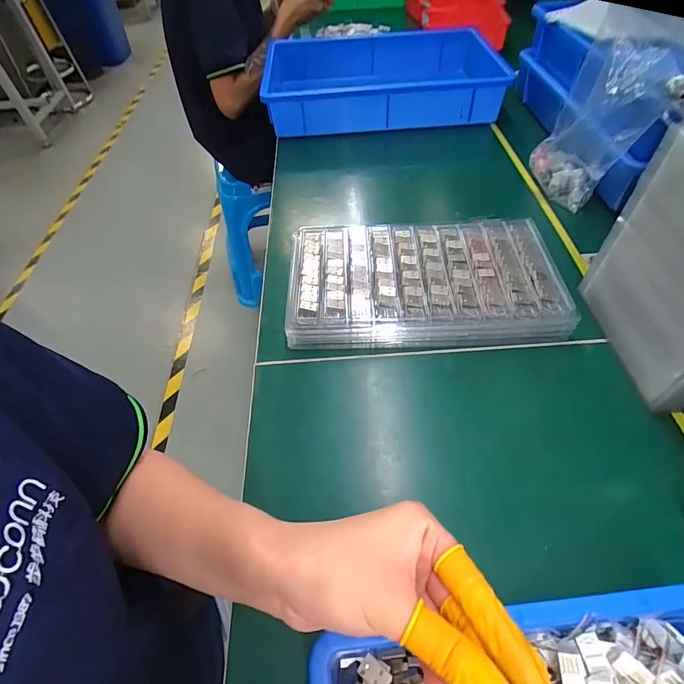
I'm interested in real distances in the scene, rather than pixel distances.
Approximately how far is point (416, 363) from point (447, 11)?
930mm

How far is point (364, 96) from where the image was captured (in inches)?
26.44

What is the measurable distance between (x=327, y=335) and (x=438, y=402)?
13.1cm

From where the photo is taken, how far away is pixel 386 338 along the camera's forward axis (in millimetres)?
423

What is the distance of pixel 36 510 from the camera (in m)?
0.200

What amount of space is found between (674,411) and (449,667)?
33.0cm

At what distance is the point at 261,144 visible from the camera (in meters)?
0.997

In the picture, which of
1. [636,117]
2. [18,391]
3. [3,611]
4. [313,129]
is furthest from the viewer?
[313,129]

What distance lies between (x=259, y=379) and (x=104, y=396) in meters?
0.149

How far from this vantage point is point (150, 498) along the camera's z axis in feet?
0.932

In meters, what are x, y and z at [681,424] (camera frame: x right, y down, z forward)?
(0.304, 0.074, 0.361)

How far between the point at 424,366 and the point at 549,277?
0.168 m

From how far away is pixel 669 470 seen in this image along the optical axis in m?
0.344

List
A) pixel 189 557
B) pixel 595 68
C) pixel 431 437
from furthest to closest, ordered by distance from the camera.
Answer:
pixel 595 68, pixel 431 437, pixel 189 557

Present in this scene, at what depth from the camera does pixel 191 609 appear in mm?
350

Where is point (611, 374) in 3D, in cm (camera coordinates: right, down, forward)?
(25.9, 3.1, 38.7)

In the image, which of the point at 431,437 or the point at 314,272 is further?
the point at 314,272

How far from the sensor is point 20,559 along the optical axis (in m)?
0.179

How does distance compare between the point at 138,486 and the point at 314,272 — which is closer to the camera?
the point at 138,486

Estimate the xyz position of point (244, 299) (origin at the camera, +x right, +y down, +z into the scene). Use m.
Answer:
(-0.383, -0.166, 1.583)

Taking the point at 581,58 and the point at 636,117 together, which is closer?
the point at 636,117

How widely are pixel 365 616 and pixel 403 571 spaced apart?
0.027 meters

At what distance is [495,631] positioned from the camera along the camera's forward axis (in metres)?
0.175
